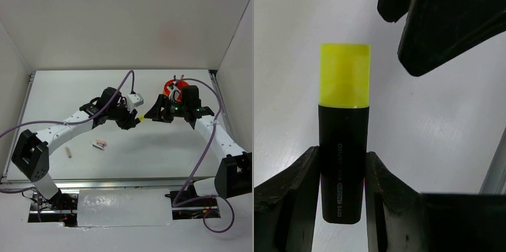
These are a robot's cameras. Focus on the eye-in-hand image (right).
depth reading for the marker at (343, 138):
13.5 cm
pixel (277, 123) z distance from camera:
28.6 cm
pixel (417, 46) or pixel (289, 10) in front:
Pixel (417, 46)
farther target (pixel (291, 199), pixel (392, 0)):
Pixel (392, 0)
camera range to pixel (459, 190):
33.5 cm
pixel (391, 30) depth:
32.5 cm
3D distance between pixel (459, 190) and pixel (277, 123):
24.3 cm
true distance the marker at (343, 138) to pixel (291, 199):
6.3 cm
